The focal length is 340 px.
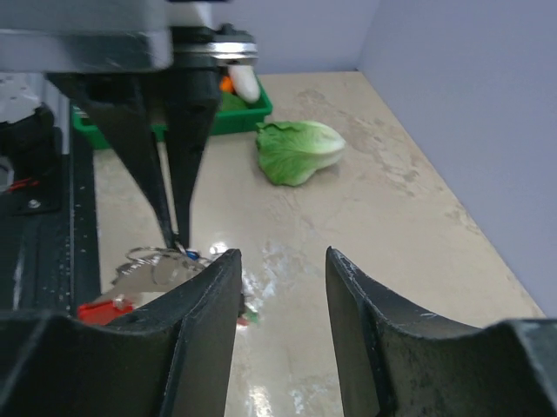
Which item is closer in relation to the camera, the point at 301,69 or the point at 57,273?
the point at 57,273

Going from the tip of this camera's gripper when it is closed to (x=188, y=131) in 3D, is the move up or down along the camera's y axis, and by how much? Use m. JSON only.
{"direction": "up", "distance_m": 0.055}

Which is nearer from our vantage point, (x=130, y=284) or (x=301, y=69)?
(x=130, y=284)

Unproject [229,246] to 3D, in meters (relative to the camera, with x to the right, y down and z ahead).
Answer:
(-0.094, 0.055, 0.574)

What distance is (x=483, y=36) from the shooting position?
0.634 meters

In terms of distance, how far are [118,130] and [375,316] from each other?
0.125m

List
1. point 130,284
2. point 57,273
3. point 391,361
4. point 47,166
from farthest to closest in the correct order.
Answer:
1. point 47,166
2. point 57,273
3. point 130,284
4. point 391,361

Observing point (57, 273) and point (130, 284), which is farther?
point (57, 273)

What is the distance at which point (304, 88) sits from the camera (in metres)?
0.885

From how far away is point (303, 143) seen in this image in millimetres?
637

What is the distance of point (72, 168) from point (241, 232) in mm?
327

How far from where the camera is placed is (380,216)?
674 millimetres

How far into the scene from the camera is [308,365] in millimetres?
485

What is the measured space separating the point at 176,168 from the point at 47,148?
1.679ft

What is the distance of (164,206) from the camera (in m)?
0.190

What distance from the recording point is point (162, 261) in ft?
0.661

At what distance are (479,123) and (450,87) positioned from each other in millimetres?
109

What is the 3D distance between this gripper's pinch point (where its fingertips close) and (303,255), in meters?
0.445

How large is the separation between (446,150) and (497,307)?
34.5 cm

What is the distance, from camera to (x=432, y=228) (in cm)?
68.0

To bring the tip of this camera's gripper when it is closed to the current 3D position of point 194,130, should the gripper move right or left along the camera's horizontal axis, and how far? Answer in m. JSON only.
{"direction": "left", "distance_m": 0.040}

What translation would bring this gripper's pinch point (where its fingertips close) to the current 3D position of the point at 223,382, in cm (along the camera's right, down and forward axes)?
(-2.0, 3.9, -3.4)

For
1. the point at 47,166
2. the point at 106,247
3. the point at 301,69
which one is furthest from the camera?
the point at 301,69

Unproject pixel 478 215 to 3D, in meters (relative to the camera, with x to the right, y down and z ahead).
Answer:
(0.401, 0.003, 0.706)

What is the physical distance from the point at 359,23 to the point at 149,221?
743 millimetres

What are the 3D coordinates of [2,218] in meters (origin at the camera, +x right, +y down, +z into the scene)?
(-0.439, 0.007, 0.524)

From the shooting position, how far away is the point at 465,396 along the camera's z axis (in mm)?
44
